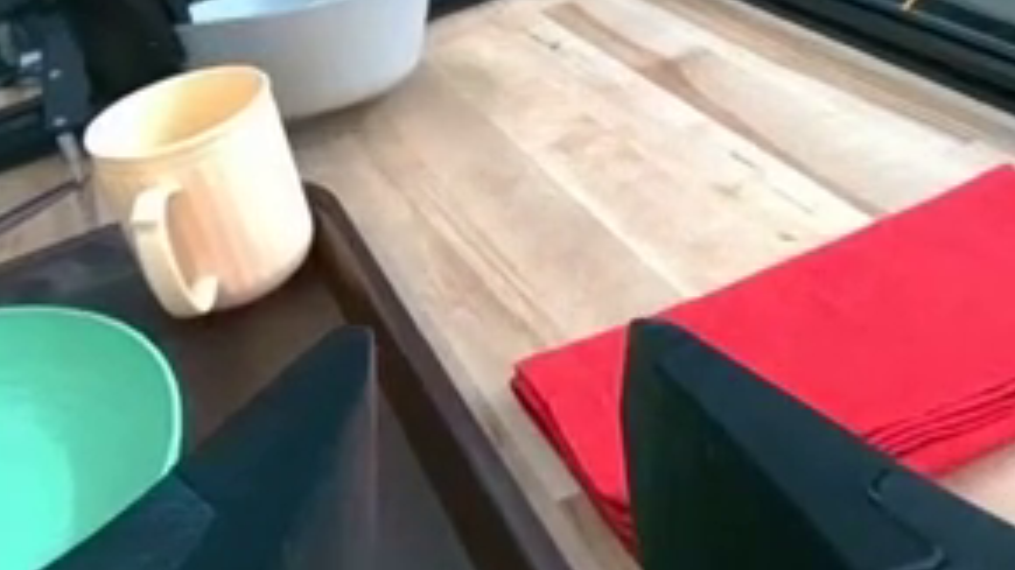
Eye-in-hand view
Question: Would a gripper nudging the tan mug straight to the image's closest side edge push it right or left?
Answer: left

Question: Want the tan mug closer to the image centre? Push it from which side, left or right?
Answer: left

Question: Which way should the camera pan to bring the bowl @ 330,29 to the middle of the frame: left or right?
Answer: left

